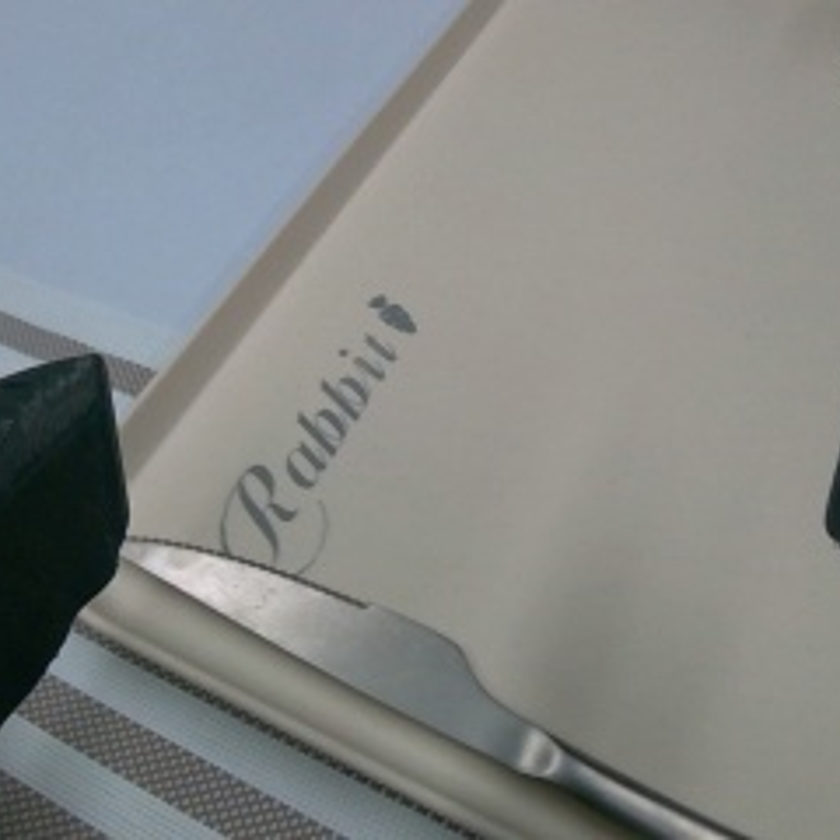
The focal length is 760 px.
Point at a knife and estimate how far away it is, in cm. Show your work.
Position in the image: (369, 645)
Endpoints: (413, 719), (454, 642)
Size in the image = √((454 - 413)² + (719 - 642)²) = 87 px
Physical size ≈ 2.0 cm
Depth = focal length × physical size / size in the image = 760 × 2.0 / 87 = 17.5 cm
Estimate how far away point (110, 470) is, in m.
0.085
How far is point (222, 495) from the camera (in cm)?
21.3
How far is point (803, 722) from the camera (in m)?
0.171
